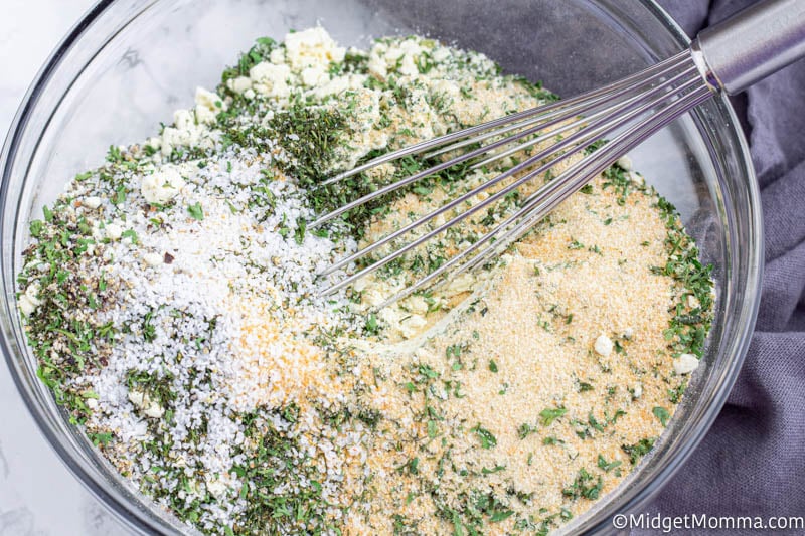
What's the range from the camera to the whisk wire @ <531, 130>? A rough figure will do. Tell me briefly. The distance between the lens and the whisk wire @ <531, 130> is 30 centimetres.
